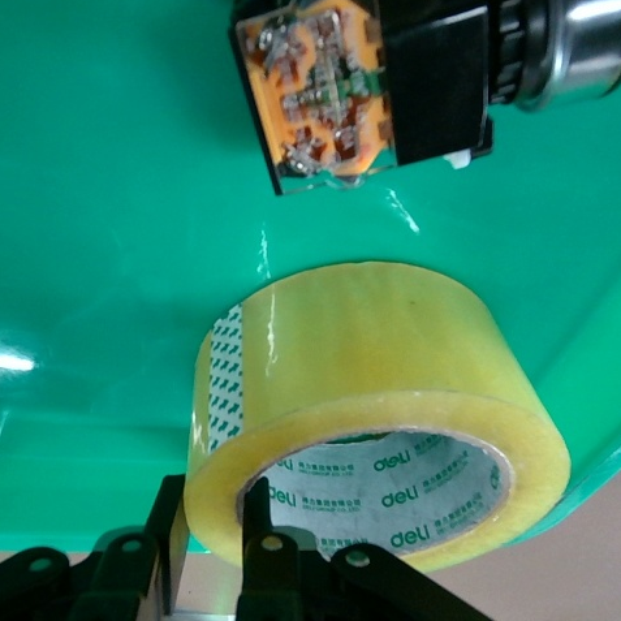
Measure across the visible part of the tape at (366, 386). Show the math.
Physical size: about 9.0 cm
Opposite edges: (194, 409), (551, 421)
Apparent size = sqrt((551 - 194)^2 + (421 - 409)^2) = 357 px
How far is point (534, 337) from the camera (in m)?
0.172
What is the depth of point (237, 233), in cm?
13.8
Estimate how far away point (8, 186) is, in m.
0.126
